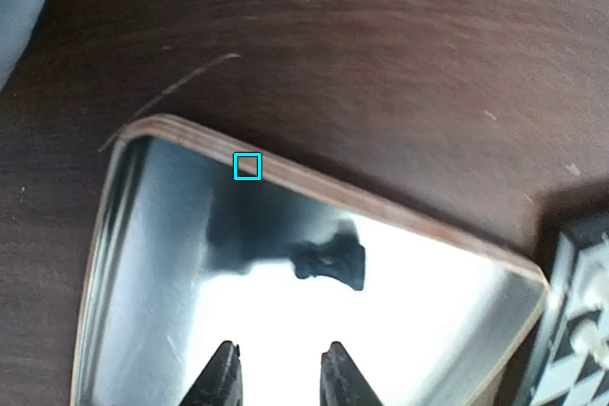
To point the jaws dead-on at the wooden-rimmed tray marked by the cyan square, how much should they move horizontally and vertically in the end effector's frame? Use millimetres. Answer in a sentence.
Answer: Relative to where the gripper currently aims, the wooden-rimmed tray marked by the cyan square lies 11 mm left and 42 mm up.
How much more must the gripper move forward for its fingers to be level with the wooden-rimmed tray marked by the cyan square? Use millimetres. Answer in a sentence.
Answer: The wooden-rimmed tray marked by the cyan square lies ahead of the gripper tips, along the gripper axis, by 39 mm.
